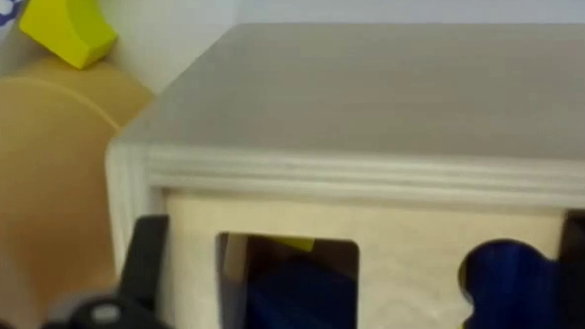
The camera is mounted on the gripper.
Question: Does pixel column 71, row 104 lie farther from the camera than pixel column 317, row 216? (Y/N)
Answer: Y

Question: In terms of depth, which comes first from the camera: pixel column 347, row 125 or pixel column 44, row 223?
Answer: pixel column 347, row 125

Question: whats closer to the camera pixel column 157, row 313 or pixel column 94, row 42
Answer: pixel column 157, row 313

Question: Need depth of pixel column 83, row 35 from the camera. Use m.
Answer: 0.269m

